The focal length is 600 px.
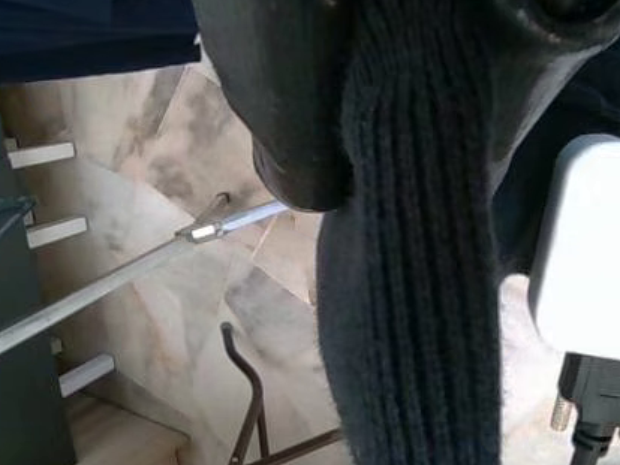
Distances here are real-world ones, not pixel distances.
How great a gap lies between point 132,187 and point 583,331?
1340 mm

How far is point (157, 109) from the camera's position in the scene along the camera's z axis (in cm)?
127.0

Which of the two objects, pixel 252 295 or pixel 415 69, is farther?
pixel 252 295

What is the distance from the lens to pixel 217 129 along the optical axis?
3.898 feet

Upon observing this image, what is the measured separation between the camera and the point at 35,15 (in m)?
0.617

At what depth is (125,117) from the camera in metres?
1.335

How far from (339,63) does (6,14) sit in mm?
641

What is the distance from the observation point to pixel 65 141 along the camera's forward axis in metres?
1.469

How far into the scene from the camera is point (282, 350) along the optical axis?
4.070 feet

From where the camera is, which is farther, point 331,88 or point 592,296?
point 592,296

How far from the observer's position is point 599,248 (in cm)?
12.8

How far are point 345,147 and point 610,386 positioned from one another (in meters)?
0.133

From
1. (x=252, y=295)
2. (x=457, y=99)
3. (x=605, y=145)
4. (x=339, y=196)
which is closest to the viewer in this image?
(x=457, y=99)

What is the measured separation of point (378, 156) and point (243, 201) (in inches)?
45.56

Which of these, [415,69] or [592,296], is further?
[592,296]

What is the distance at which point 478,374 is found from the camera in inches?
2.31

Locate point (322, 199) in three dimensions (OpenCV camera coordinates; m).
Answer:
(0.002, -0.004, 0.077)

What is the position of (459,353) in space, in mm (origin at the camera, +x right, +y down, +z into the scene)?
(15, 12, 58)

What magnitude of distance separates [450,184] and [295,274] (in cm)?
110.8

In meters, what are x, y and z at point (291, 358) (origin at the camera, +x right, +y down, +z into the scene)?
(-0.036, 0.258, 1.232)

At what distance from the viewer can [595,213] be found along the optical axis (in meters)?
0.126

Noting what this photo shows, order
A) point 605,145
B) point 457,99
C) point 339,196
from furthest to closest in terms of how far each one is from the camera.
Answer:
point 605,145, point 339,196, point 457,99
